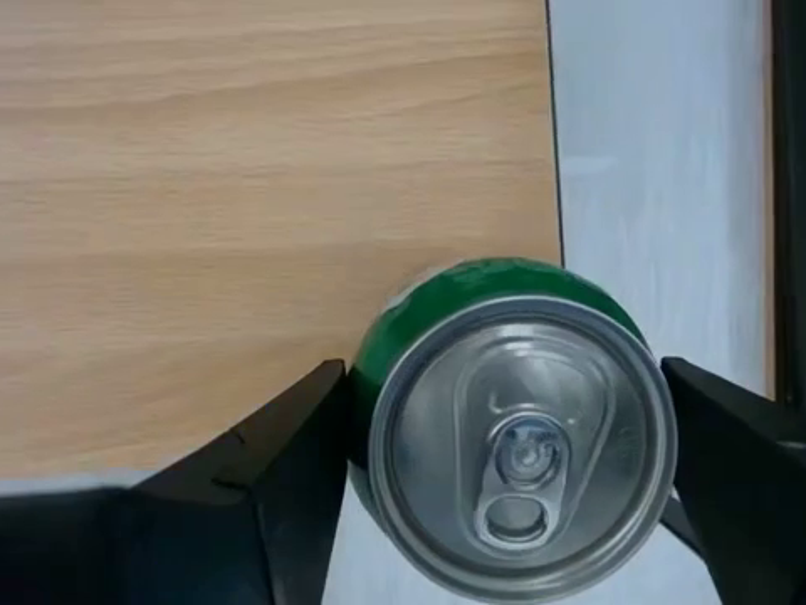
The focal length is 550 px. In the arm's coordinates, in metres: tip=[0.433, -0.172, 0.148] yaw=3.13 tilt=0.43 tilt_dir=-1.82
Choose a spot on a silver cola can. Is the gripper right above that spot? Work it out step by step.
Silver cola can: at (514, 431)
Spot straight below the gripper: (499, 392)
Error right in the image ≈ -0.004 m
Error up in the image ≈ -0.003 m
Image right, in the arm's axes = (cos(yaw), sin(yaw)) = (cos(3.13), sin(3.13)) = (-1.000, 0.012)
Image up, in the arm's axes = (-sin(yaw), cos(yaw)) = (-0.012, -1.000)
Move = error right × image right + error up × image up = -0.004 × (-1.000, 0.012) + (-0.003) × (-0.012, -1.000) = (0.004, 0.003) m
New position = tip + move = (0.433, -0.172) + (0.004, 0.003) = (0.437, -0.169) m
Distance to move = √(0.004² + 0.003²) = 0.005 m
Lined up (within 0.02 m)? 0.005 < 0.02, so yes
